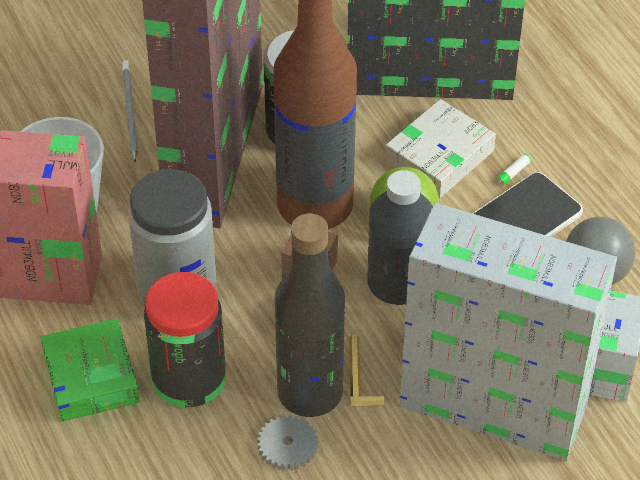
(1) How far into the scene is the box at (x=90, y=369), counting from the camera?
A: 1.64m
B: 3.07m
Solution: A
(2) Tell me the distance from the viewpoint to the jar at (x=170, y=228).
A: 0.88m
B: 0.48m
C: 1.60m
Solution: C
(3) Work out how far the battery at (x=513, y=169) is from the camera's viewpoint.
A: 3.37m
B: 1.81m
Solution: B
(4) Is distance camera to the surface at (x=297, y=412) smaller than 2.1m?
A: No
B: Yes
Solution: B
